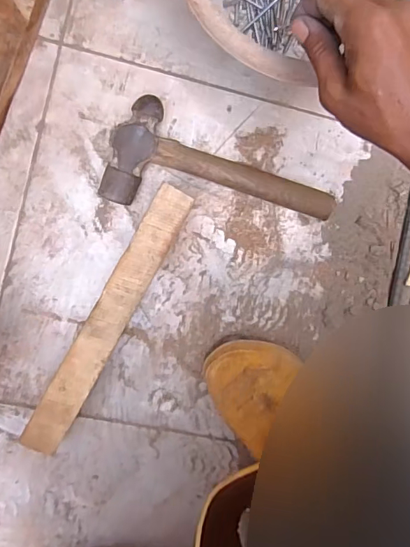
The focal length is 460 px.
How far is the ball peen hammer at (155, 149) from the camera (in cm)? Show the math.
Opposite edges: (101, 181), (336, 200)
True span parallel to the image plane ≈ 26.2 cm
Apparent span = √((336 - 101)² + (200 - 181)²) = 236 px
Distance from the camera = focal length · true span / apparent span = 460 · 26.2 / 236 = 51.1 cm
